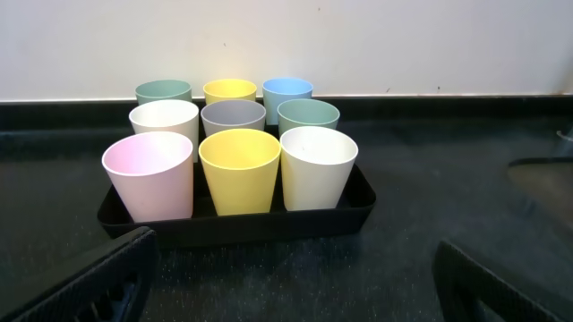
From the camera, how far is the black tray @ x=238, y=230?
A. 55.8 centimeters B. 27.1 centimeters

B.

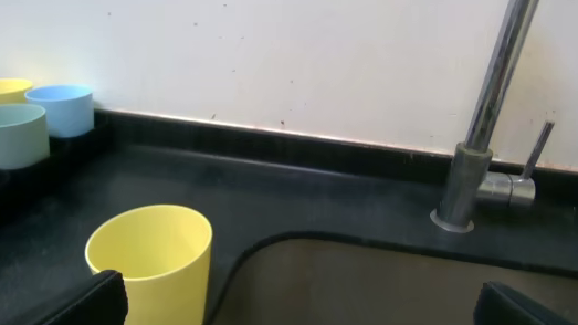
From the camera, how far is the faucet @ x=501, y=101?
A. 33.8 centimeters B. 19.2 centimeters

A.

